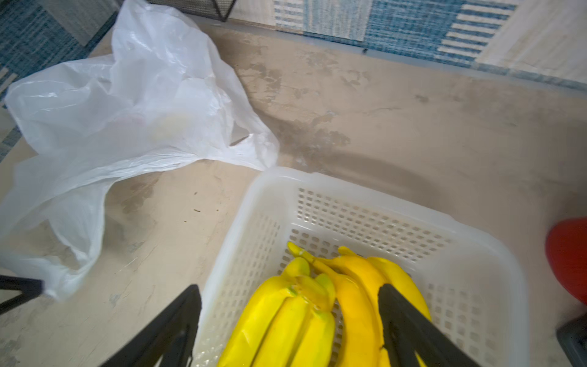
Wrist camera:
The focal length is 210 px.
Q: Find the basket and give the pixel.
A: (350,190)
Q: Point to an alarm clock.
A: no alarm clock in this image
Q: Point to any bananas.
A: (286,324)
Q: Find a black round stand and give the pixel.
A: black round stand not visible
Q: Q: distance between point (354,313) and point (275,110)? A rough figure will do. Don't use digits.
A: thirty-two centimetres
